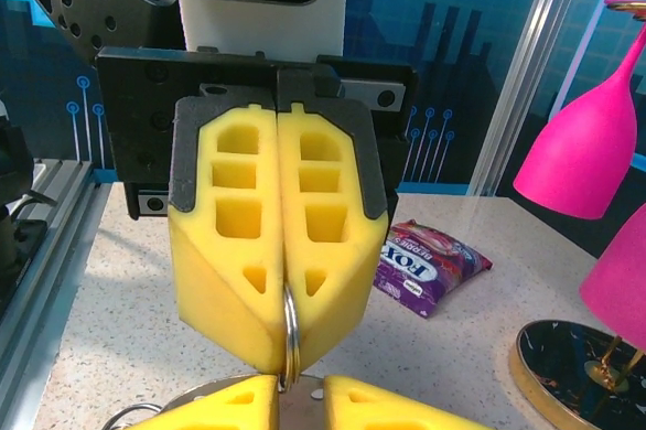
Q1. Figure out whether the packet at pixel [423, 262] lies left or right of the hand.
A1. right

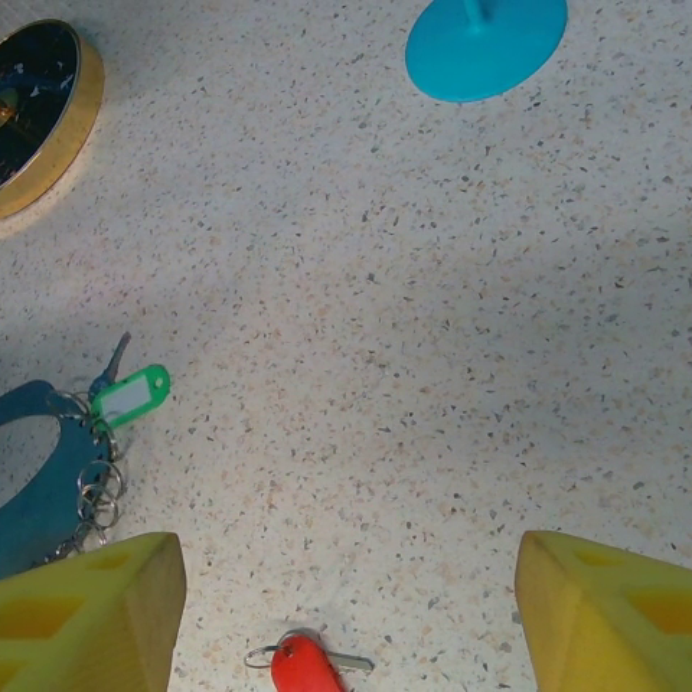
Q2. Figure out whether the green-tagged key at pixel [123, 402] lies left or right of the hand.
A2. left

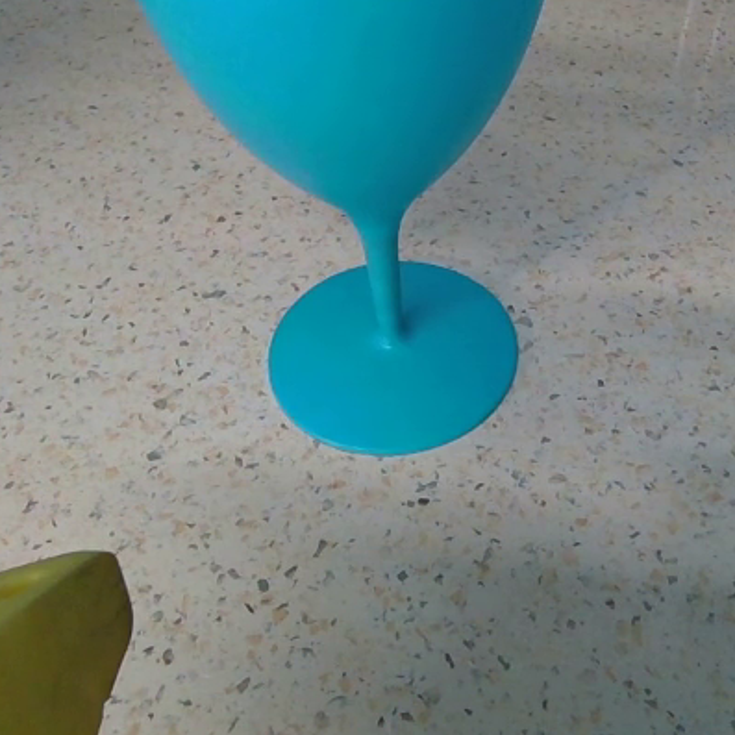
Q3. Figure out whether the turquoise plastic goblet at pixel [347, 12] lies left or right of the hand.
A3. left

